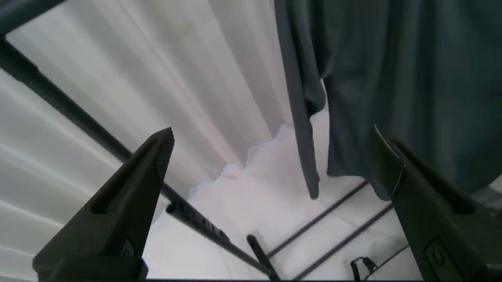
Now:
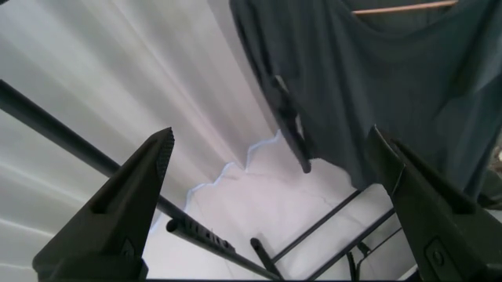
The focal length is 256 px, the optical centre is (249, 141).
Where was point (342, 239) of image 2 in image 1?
[335, 237]
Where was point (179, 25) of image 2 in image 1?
[185, 29]
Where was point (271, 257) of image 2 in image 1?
[266, 253]
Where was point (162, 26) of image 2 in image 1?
[169, 30]
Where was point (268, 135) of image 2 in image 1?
[268, 136]
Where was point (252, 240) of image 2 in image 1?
[248, 236]
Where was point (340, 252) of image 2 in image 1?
[332, 249]
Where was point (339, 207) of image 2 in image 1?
[333, 207]
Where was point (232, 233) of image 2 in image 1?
[229, 230]
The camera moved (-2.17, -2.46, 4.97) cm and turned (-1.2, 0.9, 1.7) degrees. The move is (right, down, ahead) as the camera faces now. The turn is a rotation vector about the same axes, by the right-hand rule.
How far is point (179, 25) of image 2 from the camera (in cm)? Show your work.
In image 1: (185, 29)
Lens distortion: small
Corrected for the turn = (185, 29) rotated by (1.2, -0.9, -1.7) degrees = (177, 24)
Disparity in x = 177 - 179 = -2 px, too small to triangulate
Estimated depth ≈ 86.5 cm
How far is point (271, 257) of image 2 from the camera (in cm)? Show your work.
In image 1: (266, 253)
Lens distortion: small
Corrected for the turn = (266, 253) rotated by (1.2, -0.9, -1.7) degrees = (265, 246)
Disparity in y = 246 - 257 = -11 px
Pixels from centre = 246 - 141 = 105 px
Depth = (focal length × move down - pixels from centre × move ahead) / disparity = (256 × (-2.46) - 105 × 4.97) / (-11) = (-629.76 - 521.85) / (-11) = -1151.61 / (-11) = 104.7 cm
